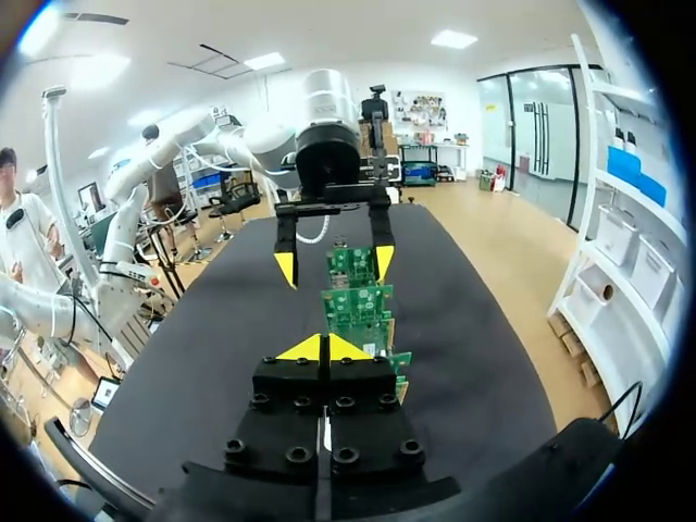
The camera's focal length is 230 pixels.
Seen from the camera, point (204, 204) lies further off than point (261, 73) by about 1.2 m.
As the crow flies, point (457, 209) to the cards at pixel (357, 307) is 2.9 m.
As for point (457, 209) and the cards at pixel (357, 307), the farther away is point (457, 209).
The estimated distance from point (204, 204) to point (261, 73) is 3.0 m.
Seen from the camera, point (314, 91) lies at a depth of 0.3 m.
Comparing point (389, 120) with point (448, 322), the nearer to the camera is point (448, 322).
